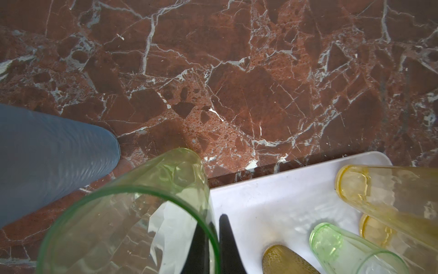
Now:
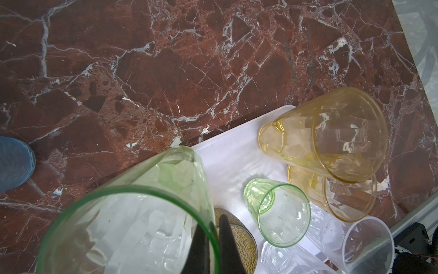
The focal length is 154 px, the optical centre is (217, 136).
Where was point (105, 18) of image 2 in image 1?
[208, 25]
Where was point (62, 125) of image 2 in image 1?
[149, 125]
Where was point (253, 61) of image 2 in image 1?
[344, 95]
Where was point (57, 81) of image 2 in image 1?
[153, 80]
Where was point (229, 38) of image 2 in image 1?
[324, 66]
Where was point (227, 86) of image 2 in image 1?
[313, 117]
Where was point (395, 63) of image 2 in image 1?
out of view
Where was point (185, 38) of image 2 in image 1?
[280, 59]
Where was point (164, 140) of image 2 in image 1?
[241, 161]
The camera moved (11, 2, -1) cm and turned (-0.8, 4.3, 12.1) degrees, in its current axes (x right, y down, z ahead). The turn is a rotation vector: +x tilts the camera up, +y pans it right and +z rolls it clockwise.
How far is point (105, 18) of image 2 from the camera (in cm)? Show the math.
Match in image 1: (208, 25)
Lens distortion: small, but non-square pixels can throw off triangulation
Depth by eye ≈ 23.7 cm
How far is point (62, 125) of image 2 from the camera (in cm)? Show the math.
Match in image 1: (149, 125)
Lens distortion: small
Without the rotation = (149, 125) rotated by (0.8, -4.3, -12.1) degrees = (134, 139)
Shift in x = 134 - 62 = 72 px
Pixels from centre = 134 - 217 = -83 px
Depth = (focal length * move right - pixels from centre * move ahead) / shift = (154 * 11 - (-83) * (-1)) / 72 = (1694 - 83) / 72 = 1611 / 72 = 22.4 cm
